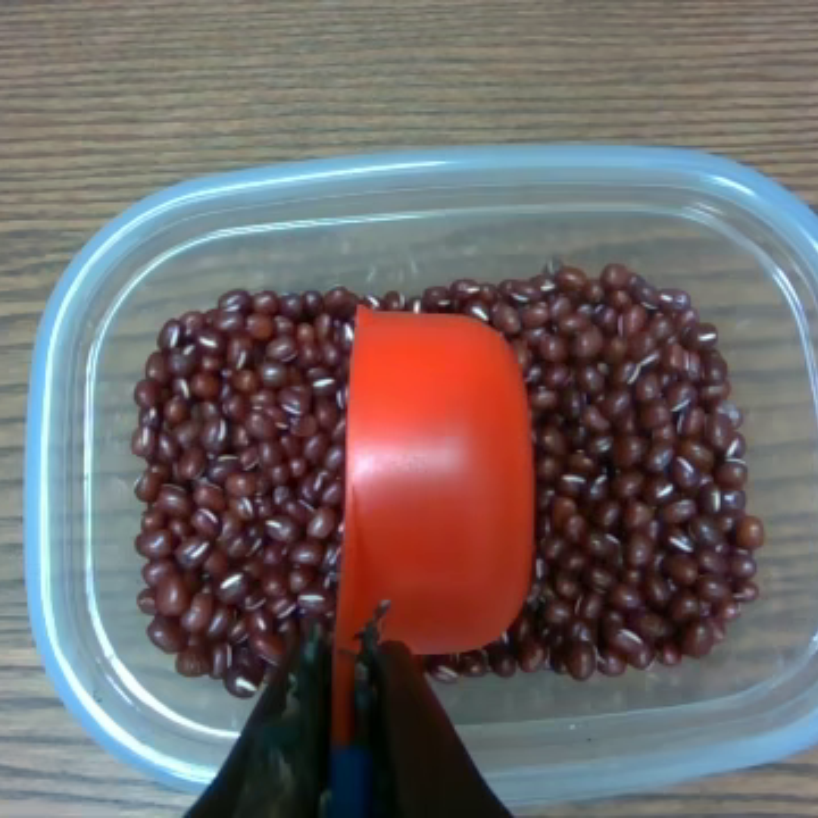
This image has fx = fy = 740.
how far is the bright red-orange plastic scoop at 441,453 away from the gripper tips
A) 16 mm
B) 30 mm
B
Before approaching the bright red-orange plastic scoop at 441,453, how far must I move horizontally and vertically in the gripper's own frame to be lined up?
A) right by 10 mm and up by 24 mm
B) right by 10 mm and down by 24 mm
A
